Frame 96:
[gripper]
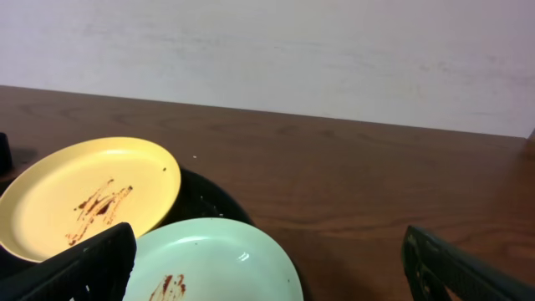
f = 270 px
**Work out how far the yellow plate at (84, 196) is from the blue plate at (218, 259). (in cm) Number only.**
18.2

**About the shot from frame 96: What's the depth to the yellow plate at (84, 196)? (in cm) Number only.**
31.4

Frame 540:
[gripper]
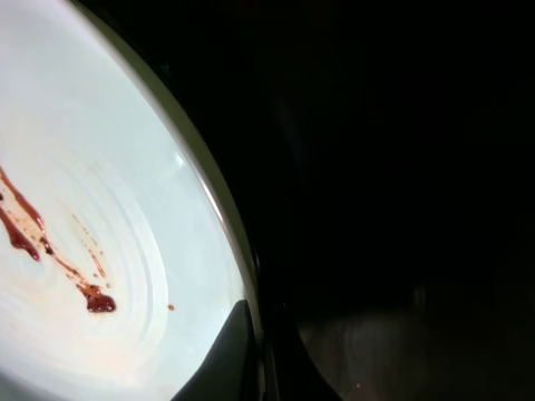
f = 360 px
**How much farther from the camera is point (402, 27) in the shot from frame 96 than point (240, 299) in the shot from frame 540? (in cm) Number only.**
40.9

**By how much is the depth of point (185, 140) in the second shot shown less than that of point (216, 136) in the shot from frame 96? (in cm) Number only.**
41.7

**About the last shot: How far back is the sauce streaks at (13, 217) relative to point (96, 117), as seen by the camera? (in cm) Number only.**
2.2

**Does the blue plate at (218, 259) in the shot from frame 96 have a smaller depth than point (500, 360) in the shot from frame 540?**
no

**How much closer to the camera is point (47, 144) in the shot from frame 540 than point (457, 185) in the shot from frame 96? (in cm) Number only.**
33.4

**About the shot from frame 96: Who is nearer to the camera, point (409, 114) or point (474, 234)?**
point (474, 234)

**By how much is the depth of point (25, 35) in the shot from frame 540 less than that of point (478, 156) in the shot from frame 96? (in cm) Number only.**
43.6

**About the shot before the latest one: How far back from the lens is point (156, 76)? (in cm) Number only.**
58.3

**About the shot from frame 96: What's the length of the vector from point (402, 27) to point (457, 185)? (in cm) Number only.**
30.1

